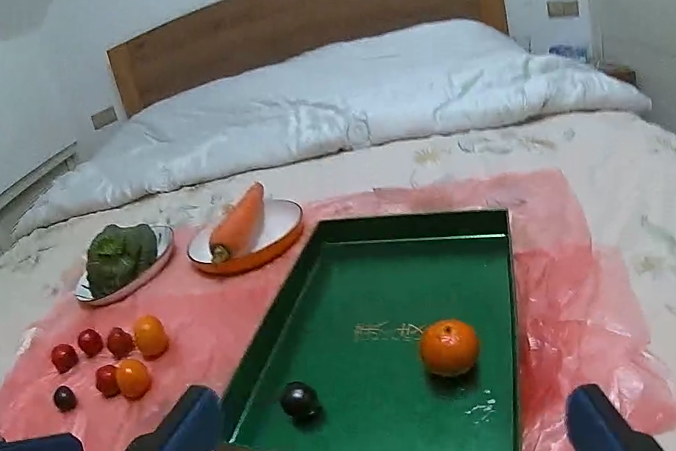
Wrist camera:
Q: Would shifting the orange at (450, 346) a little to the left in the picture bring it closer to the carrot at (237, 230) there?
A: yes
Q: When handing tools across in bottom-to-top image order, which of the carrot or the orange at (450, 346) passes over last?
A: the carrot
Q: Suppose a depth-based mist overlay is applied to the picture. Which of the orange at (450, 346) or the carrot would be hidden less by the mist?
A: the orange
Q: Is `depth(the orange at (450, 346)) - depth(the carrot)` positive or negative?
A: negative
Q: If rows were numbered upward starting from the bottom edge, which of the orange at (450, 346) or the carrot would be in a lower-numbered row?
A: the orange
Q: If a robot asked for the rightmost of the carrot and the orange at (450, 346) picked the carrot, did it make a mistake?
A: yes
